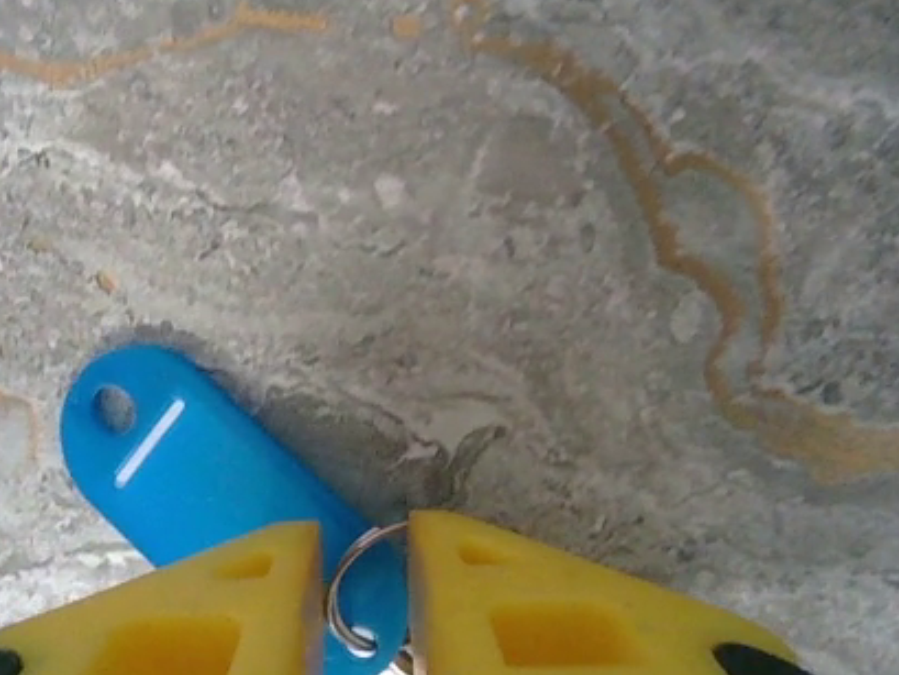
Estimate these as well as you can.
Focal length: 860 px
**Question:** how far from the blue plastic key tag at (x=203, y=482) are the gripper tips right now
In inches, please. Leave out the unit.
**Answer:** 0.8

